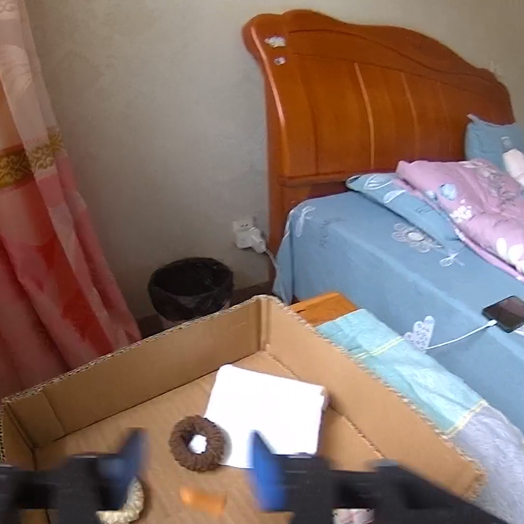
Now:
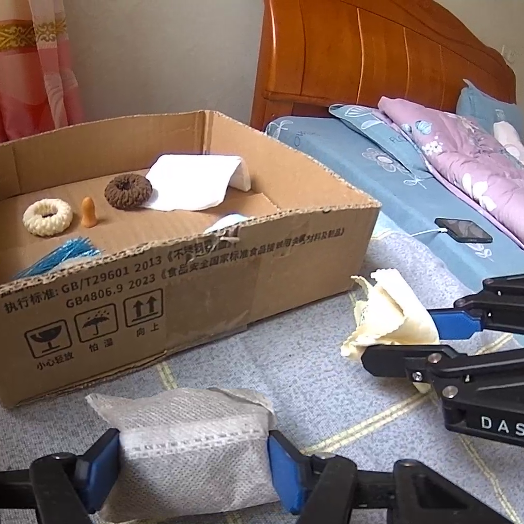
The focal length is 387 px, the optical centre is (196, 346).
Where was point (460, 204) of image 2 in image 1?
[497, 274]
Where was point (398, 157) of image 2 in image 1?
[428, 230]
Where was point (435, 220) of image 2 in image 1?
[483, 311]
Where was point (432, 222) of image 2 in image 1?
[480, 315]
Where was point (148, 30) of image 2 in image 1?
[148, 127]
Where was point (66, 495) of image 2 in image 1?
on the gripper
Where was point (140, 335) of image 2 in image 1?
out of view
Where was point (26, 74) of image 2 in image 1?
[29, 212]
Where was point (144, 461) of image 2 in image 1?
out of view
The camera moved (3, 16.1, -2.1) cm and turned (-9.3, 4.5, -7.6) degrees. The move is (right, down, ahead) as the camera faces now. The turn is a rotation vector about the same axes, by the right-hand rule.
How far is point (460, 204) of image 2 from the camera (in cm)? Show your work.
Match in image 1: (497, 274)
Lens distortion: too large to triangulate
Estimated depth ≈ 74.5 cm
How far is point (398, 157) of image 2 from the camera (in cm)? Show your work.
Match in image 1: (428, 230)
Lens distortion: too large to triangulate
Estimated depth ≈ 87.3 cm
